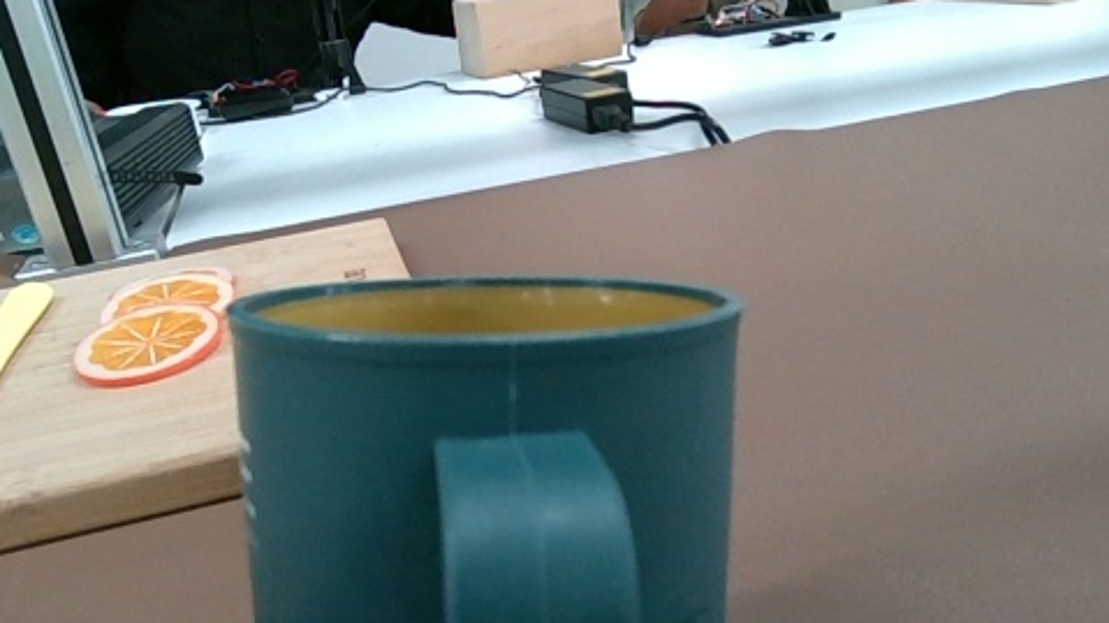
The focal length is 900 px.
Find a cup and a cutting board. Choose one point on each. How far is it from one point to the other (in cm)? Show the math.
Cup: at (487, 462), depth ≈ 9.9 cm
Cutting board: at (70, 457), depth ≈ 28.9 cm
Offset across the image ≈ 15.0 cm
Depth offset = 28.9 − 9.9 = 19.0 cm
Straight-line distance = √(offset across the image² + depth offset²) = √(15.0² + 19.0²) = 24.2 cm
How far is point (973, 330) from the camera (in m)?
0.337
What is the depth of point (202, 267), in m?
0.457
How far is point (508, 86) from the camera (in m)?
1.039
